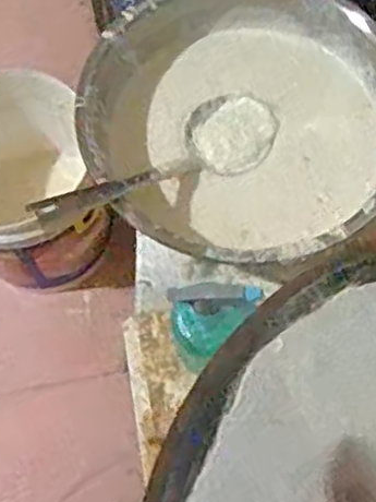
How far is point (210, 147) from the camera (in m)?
0.849
